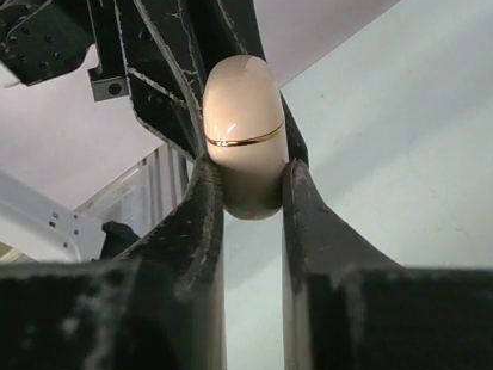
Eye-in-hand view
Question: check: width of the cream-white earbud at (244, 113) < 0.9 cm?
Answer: No

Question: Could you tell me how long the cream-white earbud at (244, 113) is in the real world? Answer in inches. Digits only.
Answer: 1.7

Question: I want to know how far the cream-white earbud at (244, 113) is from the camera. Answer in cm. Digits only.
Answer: 13.0

